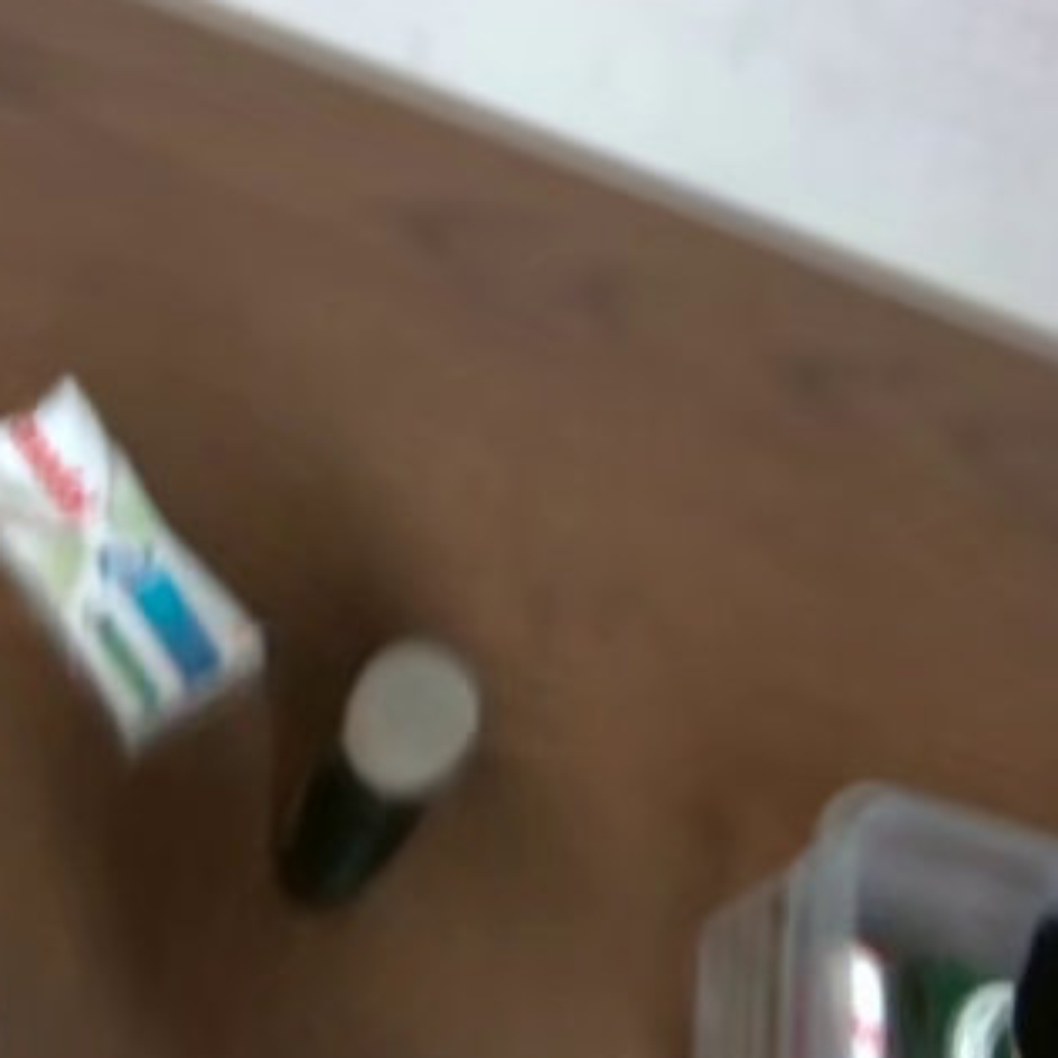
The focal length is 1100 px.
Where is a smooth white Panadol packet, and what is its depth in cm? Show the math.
Pixel: (149, 623)
Opposite edges: (30, 602), (156, 513)
Size in pixels = sqrt((156 - 30)**2 + (602 - 513)**2) = 154 px
Physical size ~ 4.8 cm
Distance from the camera = focal length * physical size / size in pixels = 1100 * 4.8 / 154 = 34.3 cm
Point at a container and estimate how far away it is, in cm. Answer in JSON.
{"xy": [925, 881], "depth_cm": 33.9}
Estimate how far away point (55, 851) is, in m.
0.329
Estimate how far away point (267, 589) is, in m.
0.392
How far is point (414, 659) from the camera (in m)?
0.272
